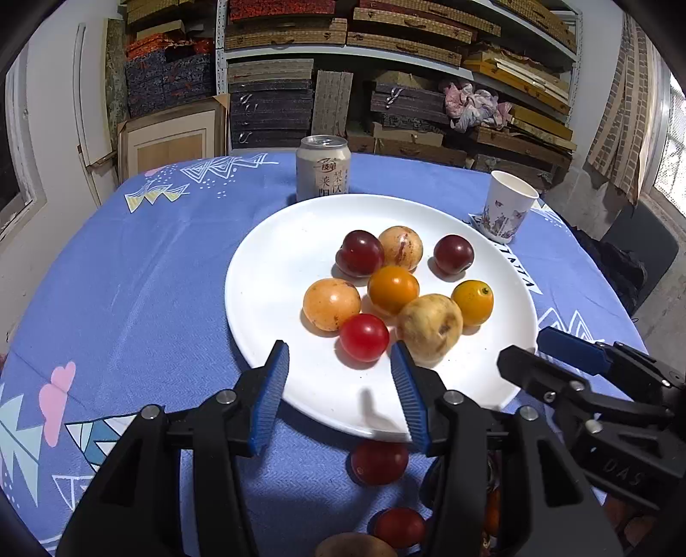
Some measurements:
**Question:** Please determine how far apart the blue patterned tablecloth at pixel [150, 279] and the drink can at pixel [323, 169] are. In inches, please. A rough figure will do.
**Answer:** Straight line: 9 in.

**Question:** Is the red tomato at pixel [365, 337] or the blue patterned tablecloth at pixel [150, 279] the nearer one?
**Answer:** Pretty sure it's the red tomato.

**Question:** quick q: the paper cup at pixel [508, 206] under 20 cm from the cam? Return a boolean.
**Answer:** False

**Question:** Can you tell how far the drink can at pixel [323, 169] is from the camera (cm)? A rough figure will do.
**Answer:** It's 27 cm away.

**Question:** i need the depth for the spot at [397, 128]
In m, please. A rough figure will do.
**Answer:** Roughly 1.07 m from the viewpoint.

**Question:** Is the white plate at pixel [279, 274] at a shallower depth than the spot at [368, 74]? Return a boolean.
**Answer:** True

